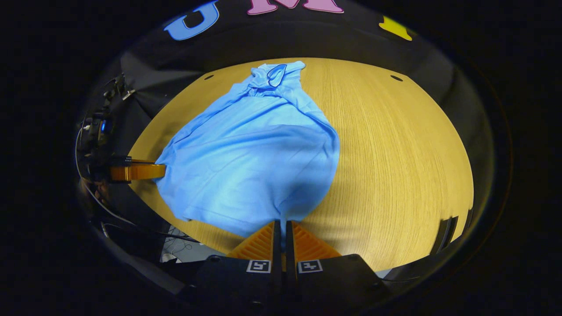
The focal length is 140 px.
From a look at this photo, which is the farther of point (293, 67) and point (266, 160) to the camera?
point (293, 67)

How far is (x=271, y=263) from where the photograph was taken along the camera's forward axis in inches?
2.53

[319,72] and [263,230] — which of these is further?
[319,72]

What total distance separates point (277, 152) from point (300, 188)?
6.1 centimetres

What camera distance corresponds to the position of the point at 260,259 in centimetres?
7.3

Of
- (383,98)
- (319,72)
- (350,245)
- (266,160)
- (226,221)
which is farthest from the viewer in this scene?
(319,72)

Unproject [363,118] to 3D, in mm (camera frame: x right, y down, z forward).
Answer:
(144, -86, 206)

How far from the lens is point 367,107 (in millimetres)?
222

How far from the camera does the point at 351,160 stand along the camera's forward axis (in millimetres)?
166

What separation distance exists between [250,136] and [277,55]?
59.1 cm

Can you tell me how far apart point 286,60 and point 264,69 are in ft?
0.64

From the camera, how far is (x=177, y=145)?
0.735 ft

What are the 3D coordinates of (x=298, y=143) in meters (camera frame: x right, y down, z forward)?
(0.023, -0.027, 0.186)

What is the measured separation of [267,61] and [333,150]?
2.008 feet

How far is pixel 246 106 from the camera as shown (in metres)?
0.26

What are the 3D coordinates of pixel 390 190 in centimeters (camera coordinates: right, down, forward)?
(13.4, 4.0, 13.4)

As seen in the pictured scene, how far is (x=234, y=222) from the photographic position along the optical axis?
140mm

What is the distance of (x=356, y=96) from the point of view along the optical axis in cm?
24.6

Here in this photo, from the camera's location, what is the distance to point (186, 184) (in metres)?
0.17

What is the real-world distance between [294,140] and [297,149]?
0.058 ft

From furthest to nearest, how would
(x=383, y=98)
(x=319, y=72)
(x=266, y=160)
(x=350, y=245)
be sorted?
1. (x=319, y=72)
2. (x=383, y=98)
3. (x=266, y=160)
4. (x=350, y=245)

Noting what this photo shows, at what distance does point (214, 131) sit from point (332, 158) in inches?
8.06
